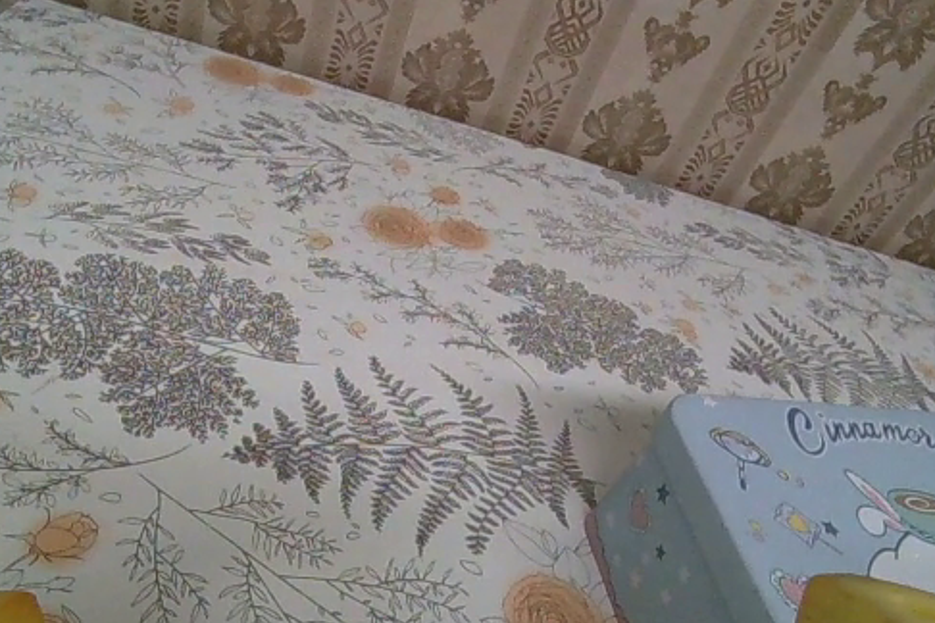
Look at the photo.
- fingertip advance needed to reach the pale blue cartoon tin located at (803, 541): 11.7 centimetres.
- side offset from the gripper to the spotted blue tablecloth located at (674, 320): Not in the image.
